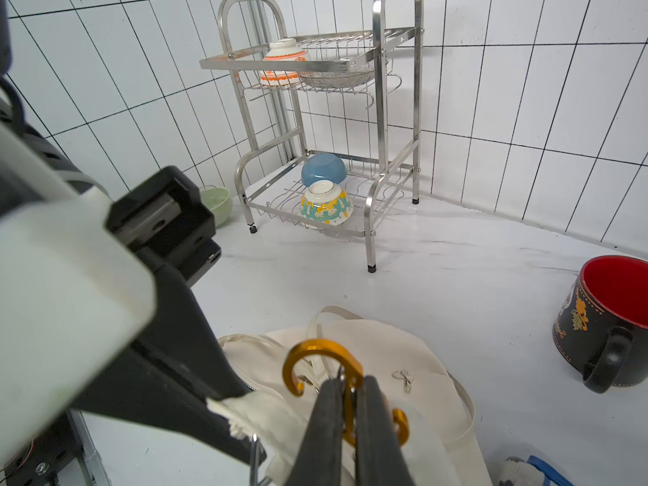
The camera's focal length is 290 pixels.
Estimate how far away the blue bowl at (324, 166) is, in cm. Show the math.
True size ≈ 10.1 cm
Opposite edges: (302, 171), (344, 167)
Size in the image = √((344 − 302)² + (171 − 167)²) = 42 px
Distance = focal length × true size ÷ size in the image = 290 × 10.1 ÷ 42 = 69.7 cm
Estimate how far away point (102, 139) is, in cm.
60.6
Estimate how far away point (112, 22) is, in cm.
56.1
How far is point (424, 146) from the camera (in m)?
0.678
